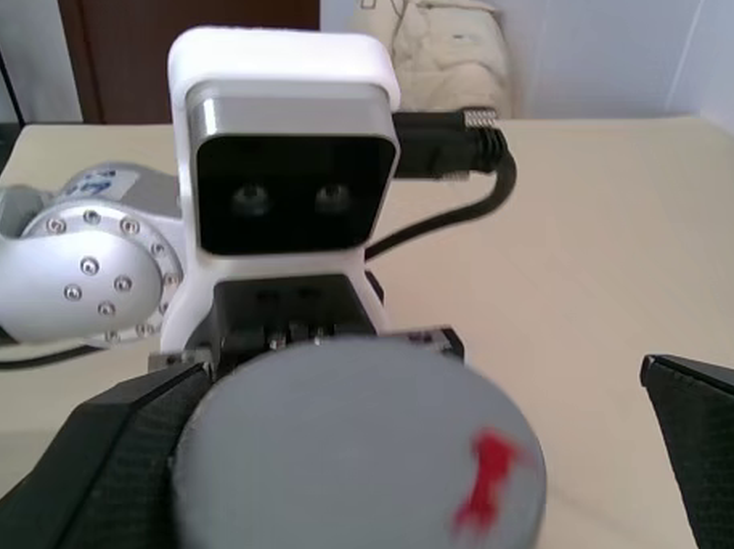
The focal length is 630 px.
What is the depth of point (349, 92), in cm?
13.4
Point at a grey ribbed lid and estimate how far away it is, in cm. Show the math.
Position in the image: (325, 475)
Endpoints: (177, 500), (544, 476)
Size in the image = sqrt((544 - 177)^2 + (500 - 476)^2) = 368 px
Real size ≈ 4.6 cm
Distance = focal length * real size / size in the image = 630 * 4.6 / 368 = 7.9 cm
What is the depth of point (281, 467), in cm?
7.9
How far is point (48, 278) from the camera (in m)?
0.208
